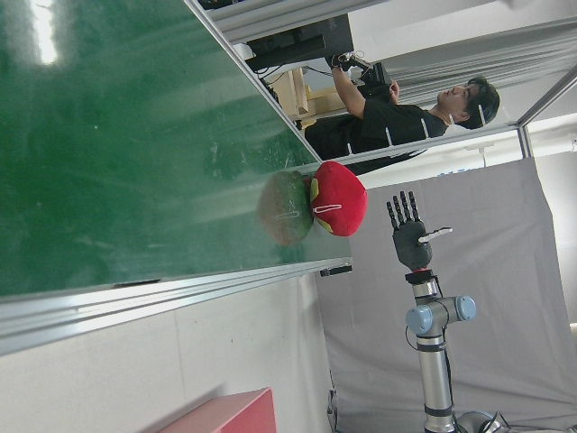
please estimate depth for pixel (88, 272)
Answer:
0.195 m.
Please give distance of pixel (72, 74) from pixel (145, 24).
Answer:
0.103 m.
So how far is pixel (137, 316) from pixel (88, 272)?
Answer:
0.047 m.
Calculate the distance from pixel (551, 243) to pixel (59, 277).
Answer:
1.802 m.
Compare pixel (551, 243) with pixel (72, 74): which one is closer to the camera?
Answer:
Pixel (72, 74).
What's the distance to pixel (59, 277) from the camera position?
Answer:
0.178 m.
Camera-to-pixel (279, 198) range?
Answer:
0.585 m.
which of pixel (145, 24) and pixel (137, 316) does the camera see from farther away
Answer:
Pixel (145, 24).
